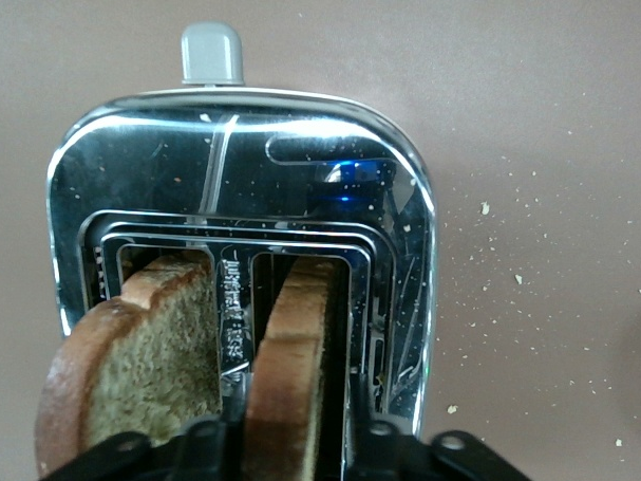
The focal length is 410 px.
Q1. Need to know if the point at (x=550, y=111) is further from the camera than the point at (x=298, y=450).
A1. Yes

Q2. Need to know if the point at (x=527, y=411) is further from the camera than the point at (x=489, y=115).
A2. Yes

Q3. Need to know if the point at (x=22, y=111) is further from the camera than the point at (x=634, y=38).
A3. Yes

Q4. Does the point at (x=168, y=36) lie beyond 10 centimetres of the camera?
A4. Yes

Q5. How far is the point at (x=22, y=111) from the point at (x=298, y=450) in cm?
A5. It's about 35 centimetres.

Q6. Estimate how far the point at (x=550, y=111) lies from the point at (x=634, y=38) in the physical scene. (Unit: cm)
A6. About 7 centimetres apart.

Q7. Can you estimate how far the point at (x=489, y=115) is from the point at (x=168, y=36) in cm?
A7. 24 centimetres or so.

